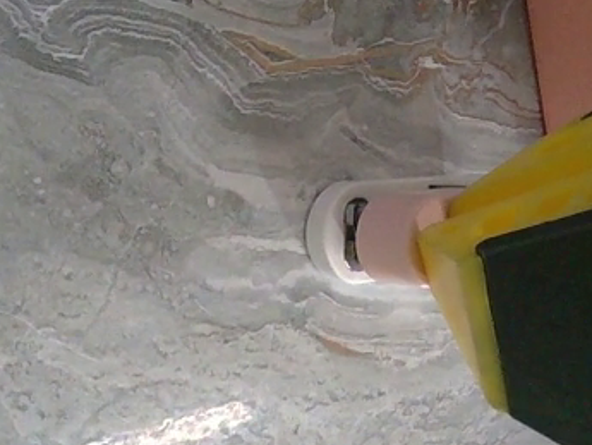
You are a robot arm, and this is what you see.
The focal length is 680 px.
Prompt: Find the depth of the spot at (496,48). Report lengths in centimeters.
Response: 22.2 centimeters

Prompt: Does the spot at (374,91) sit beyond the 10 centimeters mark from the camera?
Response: yes

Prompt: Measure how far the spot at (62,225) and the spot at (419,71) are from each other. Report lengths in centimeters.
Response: 11.5 centimeters

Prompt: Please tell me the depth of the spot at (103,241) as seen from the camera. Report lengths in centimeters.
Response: 14.2 centimeters

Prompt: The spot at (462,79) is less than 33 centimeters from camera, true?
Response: yes

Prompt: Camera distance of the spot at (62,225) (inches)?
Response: 5.4 inches

